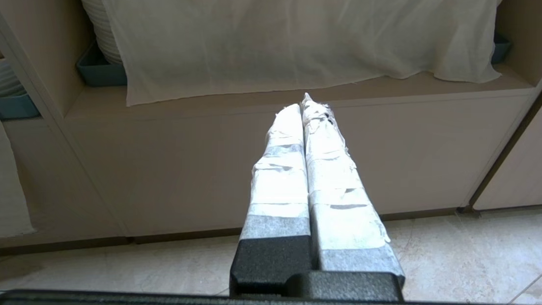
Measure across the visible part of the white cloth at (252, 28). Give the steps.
Physical size ~ 62.0 cm
Edge pixels: (111, 28), (493, 28)
Size in pixels = 493 - 111 = 382 px
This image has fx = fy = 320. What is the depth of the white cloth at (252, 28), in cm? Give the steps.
Distance = focal length * physical size / size in pixels = 320 * 62.0 / 382 = 51.9 cm
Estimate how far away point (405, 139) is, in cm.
58.9
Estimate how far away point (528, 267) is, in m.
0.698
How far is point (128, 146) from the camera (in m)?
0.545
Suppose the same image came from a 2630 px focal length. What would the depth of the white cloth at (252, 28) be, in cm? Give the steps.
Distance = focal length * physical size / size in pixels = 2630 * 62.0 / 382 = 426.9 cm
